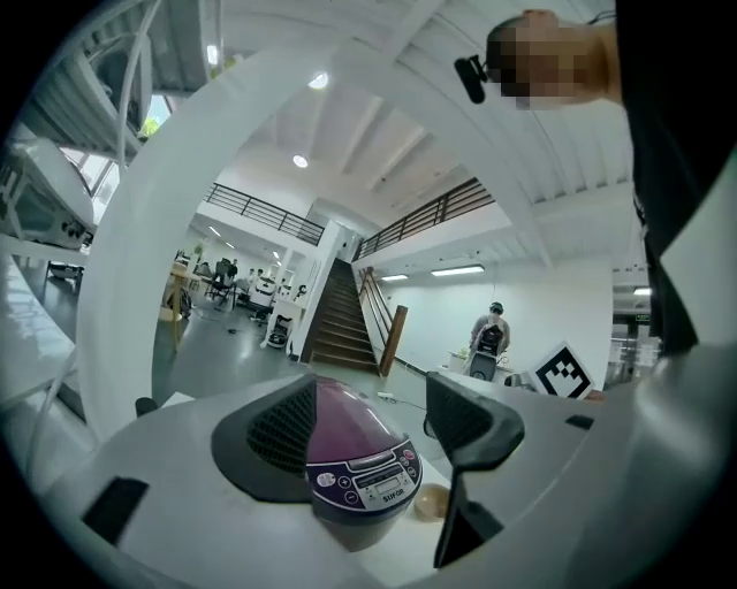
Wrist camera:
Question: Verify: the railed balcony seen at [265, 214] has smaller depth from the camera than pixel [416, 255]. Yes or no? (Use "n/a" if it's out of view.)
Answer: no

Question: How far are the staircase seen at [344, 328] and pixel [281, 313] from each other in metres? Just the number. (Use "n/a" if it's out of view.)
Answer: 1.34

